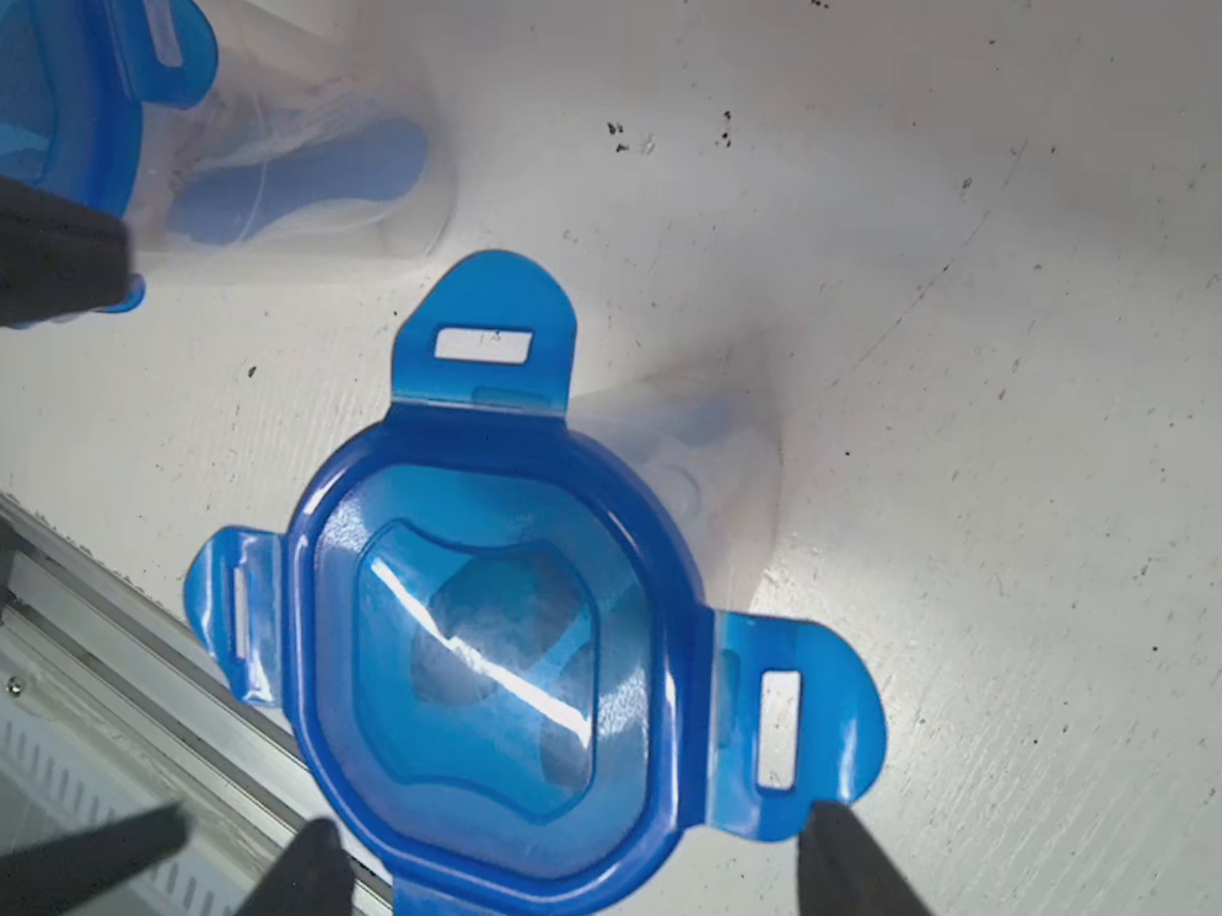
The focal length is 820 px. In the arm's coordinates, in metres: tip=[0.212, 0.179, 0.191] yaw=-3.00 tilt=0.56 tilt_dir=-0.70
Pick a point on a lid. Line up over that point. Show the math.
Lid: at (474, 625)
Where the gripper would land: (627, 720)
Offset right in the picture ≈ -0.027 m
Offset up in the picture ≈ 0.011 m
Picture right, in the arm's axes = (cos(yaw), sin(yaw)) = (cos(-3.00), sin(-3.00)) = (-0.990, -0.141)
Picture up, in the arm's axes = (-sin(yaw), cos(yaw)) = (0.141, -0.990)
Move = offset right × picture right + offset up × picture up = -0.027 × (-0.990, -0.141) + 0.011 × (0.141, -0.990) = (0.028, -0.007) m
Goal = tip + move = (0.212, 0.179) + (0.028, -0.007) = (0.240, 0.172) m
Length of the move = √(0.028² + (-0.007)²) = 0.029 m
Lined up to begin with (within 0.02 m)? 0.029 ≥ 0.02, so no
